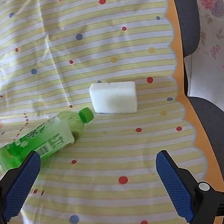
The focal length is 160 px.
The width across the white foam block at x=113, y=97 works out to 7.4 cm.
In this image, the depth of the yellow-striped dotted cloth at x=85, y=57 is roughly 35.5 cm.
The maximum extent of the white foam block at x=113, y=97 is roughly 10.3 cm.
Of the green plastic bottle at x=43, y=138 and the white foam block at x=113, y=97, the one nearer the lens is the green plastic bottle.
